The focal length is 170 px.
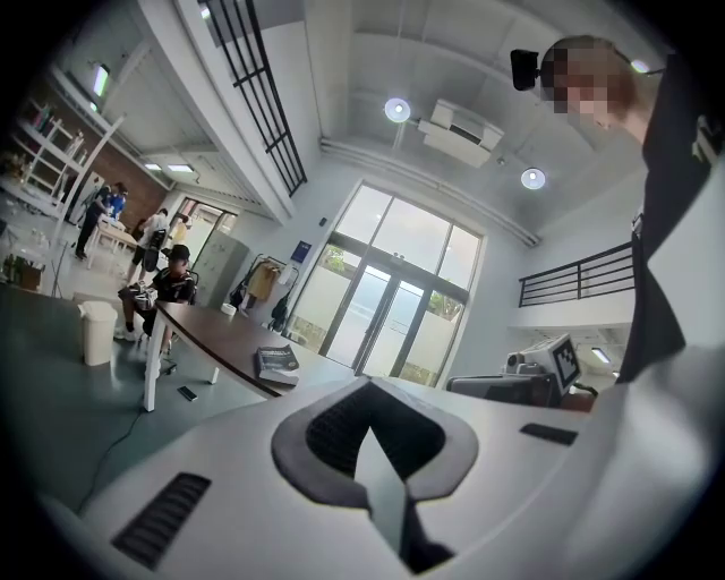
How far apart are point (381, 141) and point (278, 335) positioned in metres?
5.379

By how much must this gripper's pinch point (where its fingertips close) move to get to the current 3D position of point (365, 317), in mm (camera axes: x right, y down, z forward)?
(-39, 476, 3494)

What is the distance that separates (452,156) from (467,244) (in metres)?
2.339

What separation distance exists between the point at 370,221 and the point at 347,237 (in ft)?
2.415

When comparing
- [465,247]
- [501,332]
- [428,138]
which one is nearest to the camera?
[428,138]

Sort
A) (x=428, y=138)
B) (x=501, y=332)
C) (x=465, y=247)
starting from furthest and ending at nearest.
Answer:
(x=465, y=247) → (x=501, y=332) → (x=428, y=138)

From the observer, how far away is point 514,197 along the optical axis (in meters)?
3.420

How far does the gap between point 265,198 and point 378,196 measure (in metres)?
2.758

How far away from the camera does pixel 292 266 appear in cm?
318.1

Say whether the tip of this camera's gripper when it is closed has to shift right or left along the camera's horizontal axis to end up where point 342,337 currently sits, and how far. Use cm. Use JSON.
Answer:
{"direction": "left", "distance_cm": 51.6}

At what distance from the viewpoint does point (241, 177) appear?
6.823 feet

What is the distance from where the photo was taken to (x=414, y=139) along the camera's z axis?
3.399 m

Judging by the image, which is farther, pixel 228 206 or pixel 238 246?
pixel 228 206

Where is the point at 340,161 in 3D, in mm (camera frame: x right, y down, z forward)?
(-716, -3583, 3953)

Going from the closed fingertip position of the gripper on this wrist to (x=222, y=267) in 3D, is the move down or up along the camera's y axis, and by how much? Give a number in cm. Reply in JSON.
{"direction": "up", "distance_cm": 56.8}

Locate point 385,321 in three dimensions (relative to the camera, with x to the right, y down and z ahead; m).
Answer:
(0.403, 0.603, 3.599)

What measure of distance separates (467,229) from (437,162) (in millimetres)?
1940

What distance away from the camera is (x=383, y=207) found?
408.5cm

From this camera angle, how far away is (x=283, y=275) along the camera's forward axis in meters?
3.073

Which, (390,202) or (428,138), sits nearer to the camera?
(428,138)

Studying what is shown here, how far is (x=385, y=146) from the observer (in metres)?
3.785

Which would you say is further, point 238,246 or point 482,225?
point 482,225

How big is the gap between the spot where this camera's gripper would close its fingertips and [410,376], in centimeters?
387.6

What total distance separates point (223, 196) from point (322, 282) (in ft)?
12.646

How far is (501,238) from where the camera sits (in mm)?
3729

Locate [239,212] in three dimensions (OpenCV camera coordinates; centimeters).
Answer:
(-334.6, -212.6, 365.4)

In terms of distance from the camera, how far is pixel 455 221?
4.054 meters
